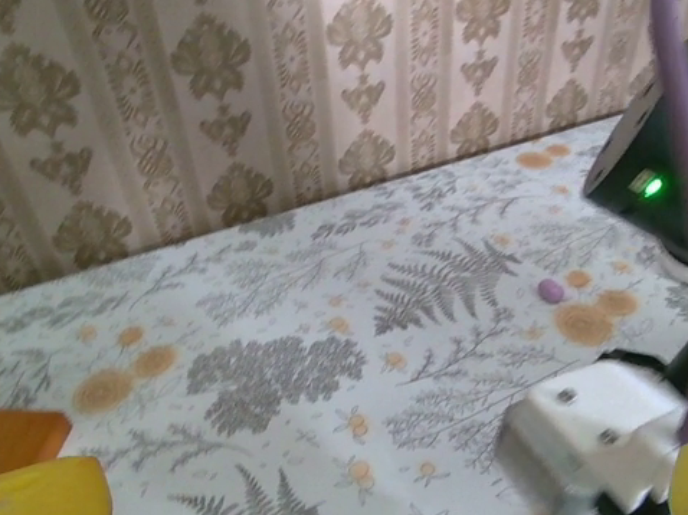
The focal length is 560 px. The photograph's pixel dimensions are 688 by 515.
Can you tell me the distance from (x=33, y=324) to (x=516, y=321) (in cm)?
39.5

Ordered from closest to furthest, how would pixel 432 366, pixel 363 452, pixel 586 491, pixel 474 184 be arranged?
pixel 586 491 < pixel 363 452 < pixel 432 366 < pixel 474 184

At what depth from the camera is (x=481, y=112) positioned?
64.6cm

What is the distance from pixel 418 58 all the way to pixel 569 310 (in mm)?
299

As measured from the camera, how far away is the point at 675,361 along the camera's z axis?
221 mm

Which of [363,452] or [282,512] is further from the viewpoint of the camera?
[363,452]

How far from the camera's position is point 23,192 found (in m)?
0.491

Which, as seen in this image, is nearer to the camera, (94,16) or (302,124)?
(94,16)

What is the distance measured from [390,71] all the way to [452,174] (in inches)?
5.26

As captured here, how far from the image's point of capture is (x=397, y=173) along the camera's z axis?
2.111ft

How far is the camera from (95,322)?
472 millimetres

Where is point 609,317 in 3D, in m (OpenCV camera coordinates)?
(0.214, 0.048, 0.436)

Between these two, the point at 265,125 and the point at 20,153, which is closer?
the point at 20,153

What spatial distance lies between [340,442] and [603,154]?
0.798 feet

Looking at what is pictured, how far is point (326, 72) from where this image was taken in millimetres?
544

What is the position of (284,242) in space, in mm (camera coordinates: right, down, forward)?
(-56, -14, 543)

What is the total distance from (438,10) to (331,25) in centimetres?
11.5

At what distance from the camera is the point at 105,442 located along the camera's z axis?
0.379 metres

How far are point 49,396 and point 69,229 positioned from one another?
172 millimetres

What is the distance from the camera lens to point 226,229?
0.567 meters

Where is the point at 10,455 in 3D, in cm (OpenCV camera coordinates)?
(-20.7, 12.3, 35.5)

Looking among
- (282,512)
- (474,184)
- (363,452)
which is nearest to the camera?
(282,512)

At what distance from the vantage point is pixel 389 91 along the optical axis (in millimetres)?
582
